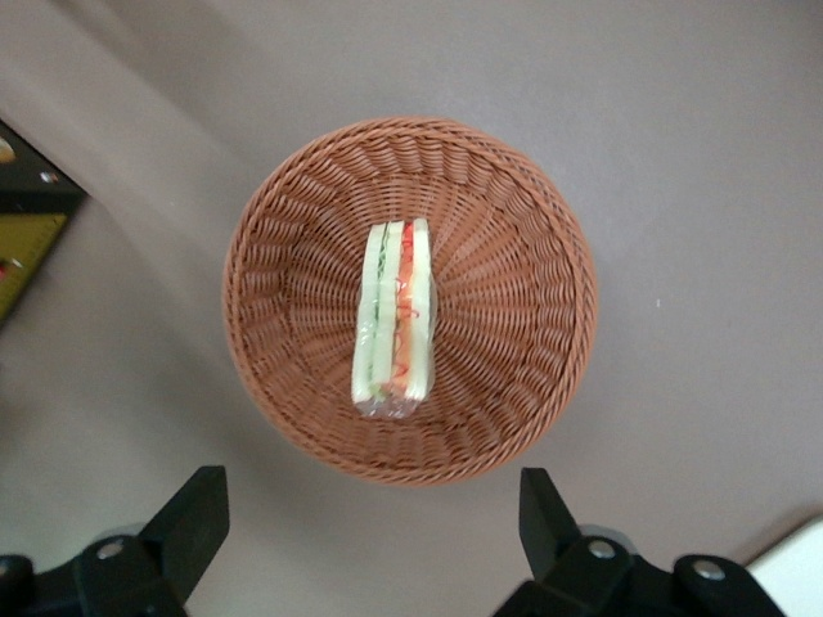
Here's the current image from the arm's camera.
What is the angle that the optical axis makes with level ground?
~77°
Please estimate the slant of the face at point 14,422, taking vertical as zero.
~90°
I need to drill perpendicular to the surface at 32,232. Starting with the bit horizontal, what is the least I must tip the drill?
~1°
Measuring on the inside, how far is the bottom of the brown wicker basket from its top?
~41 mm
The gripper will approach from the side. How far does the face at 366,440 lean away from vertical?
~32°
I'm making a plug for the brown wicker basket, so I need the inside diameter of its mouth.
~274 mm
